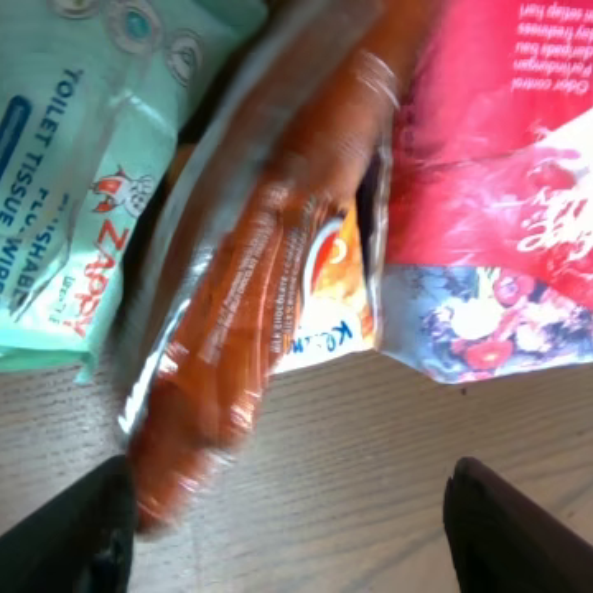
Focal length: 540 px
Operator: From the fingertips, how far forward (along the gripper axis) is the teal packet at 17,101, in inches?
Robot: Still 2.1 in.
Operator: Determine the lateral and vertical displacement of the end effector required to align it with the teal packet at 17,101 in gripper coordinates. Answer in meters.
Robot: The gripper should go 0.059 m left and 0.060 m up.
